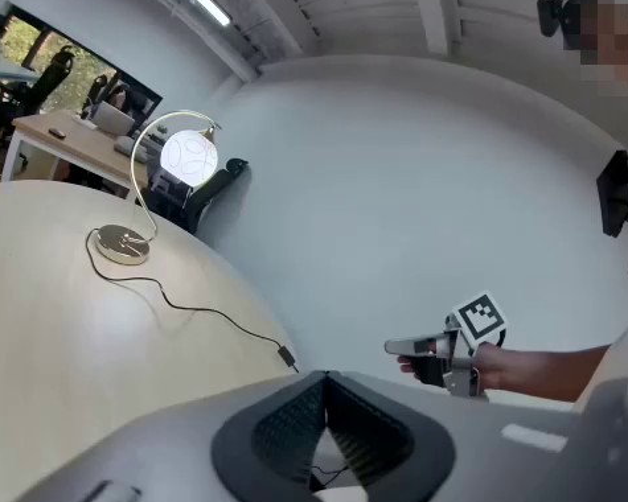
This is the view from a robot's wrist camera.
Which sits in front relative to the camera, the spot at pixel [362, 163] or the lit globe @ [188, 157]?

lit globe @ [188, 157]

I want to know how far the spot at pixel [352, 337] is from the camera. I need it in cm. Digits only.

83.3

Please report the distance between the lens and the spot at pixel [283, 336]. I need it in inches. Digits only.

24.1

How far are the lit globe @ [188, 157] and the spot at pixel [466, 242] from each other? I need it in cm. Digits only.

99.3

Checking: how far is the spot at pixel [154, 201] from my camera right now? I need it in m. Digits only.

1.282

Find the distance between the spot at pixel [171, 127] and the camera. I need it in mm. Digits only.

2529

